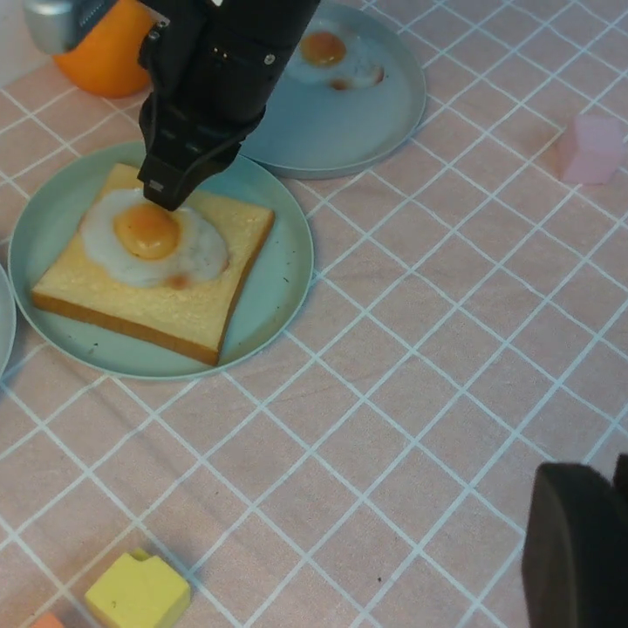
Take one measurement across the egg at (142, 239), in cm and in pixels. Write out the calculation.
Actual span ~ 9.6 cm
Opposite edges: (83, 218), (224, 270)
Span in the image = sqrt((224 - 83)**2 + (270 - 218)**2) = 150 px
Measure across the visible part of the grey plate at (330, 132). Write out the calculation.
Actual span ~ 10.3 cm
Opposite edges: (299, 81), (405, 140)
Span in the image = sqrt((405 - 299)**2 + (140 - 81)**2) = 121 px
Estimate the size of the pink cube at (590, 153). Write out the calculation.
Actual span ~ 5.6 cm
Opposite edges: (590, 115), (590, 183)
Span in the image = 183 - 115 = 68 px
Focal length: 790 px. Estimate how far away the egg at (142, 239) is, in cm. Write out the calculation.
Distance = focal length * actual span / span in the image = 790 * 9.6 / 150 = 50.6 cm
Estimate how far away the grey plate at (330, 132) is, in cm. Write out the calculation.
Distance = focal length * actual span / span in the image = 790 * 10.3 / 121 = 67.2 cm
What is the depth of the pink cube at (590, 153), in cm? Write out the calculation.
Distance = focal length * actual span / span in the image = 790 * 5.6 / 68 = 65.1 cm
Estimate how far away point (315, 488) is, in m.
0.458
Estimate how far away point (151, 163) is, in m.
0.438
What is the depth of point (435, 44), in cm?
70.8
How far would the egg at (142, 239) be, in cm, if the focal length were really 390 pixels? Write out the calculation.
Distance = focal length * actual span / span in the image = 390 * 9.6 / 150 = 25.0 cm
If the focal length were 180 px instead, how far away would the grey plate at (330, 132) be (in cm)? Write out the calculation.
Distance = focal length * actual span / span in the image = 180 * 10.3 / 121 = 15.3 cm
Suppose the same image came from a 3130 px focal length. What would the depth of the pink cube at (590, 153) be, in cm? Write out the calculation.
Distance = focal length * actual span / span in the image = 3130 * 5.6 / 68 = 257.8 cm
